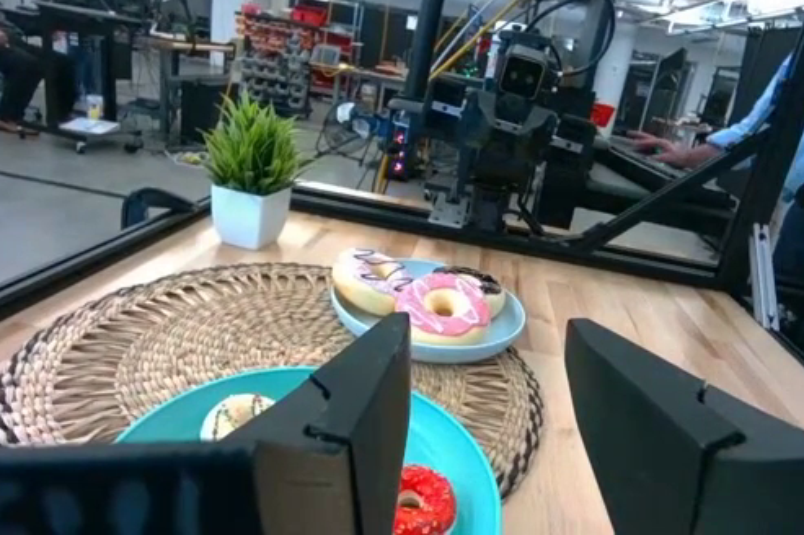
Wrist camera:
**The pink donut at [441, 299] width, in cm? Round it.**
8

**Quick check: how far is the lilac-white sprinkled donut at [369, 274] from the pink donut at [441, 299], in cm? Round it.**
8

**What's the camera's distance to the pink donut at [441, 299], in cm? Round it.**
48

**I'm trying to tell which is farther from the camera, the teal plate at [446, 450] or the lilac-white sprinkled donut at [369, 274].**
lilac-white sprinkled donut

